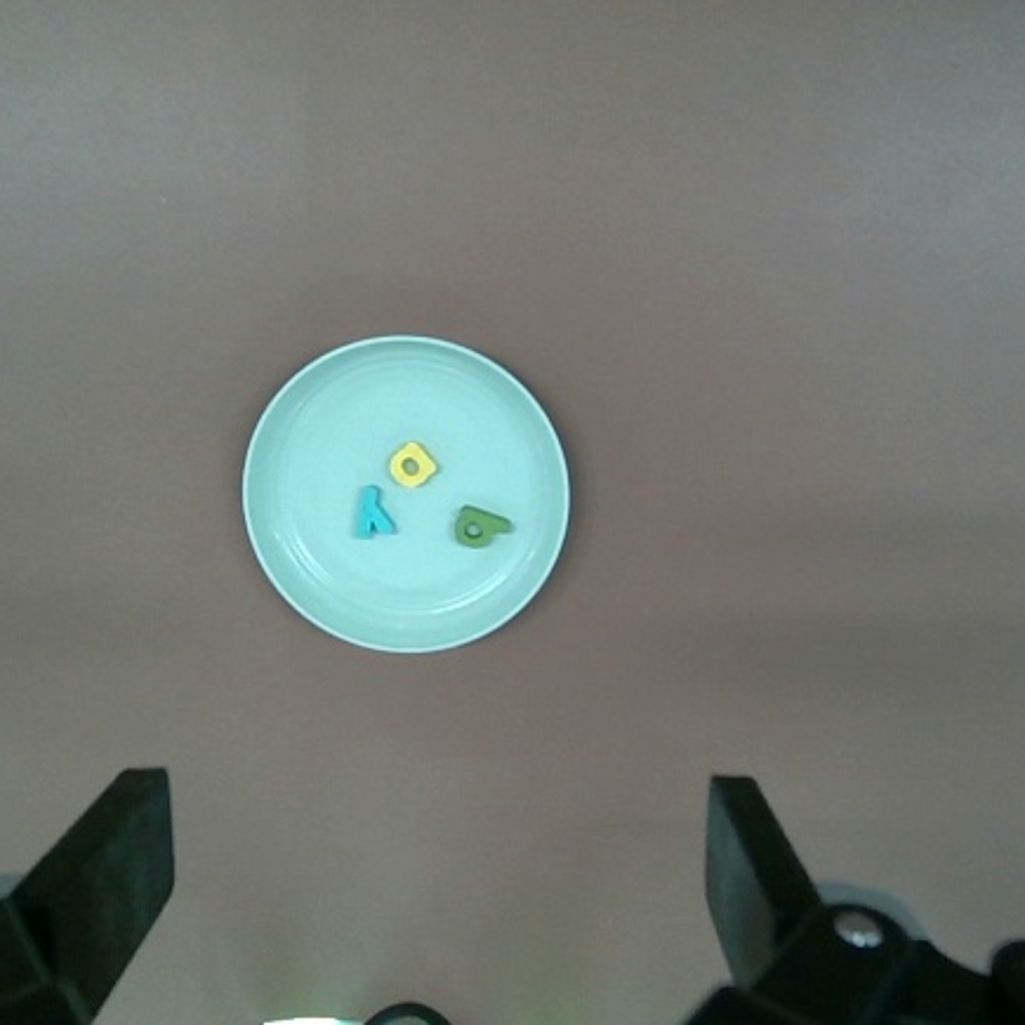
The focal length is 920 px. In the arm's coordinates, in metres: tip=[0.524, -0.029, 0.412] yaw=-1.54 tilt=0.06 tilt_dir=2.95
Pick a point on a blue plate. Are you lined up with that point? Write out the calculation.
Blue plate: at (399, 554)
Spot straight below the gripper: (492, 444)
Offset right in the picture ≈ -0.060 m
Offset up in the picture ≈ -0.071 m
Picture right, in the arm's axes = (cos(yaw), sin(yaw)) = (cos(-1.54), sin(-1.54)) = (0.031, -1.000)
Picture up, in the arm's axes = (-sin(yaw), cos(yaw)) = (1.000, 0.031)
Move = offset right · picture right + offset up · picture up = -0.060 · (0.031, -1.000) + (-0.071) · (1.000, 0.031) = (-0.073, 0.058) m
Goal = tip + move = (0.524, -0.029) + (-0.073, 0.058) = (0.451, 0.029) m
Distance to move = √((-0.073)² + 0.058²) = 0.093 m
Lined up (within 0.02 m)? 0.093 ≥ 0.02, so no
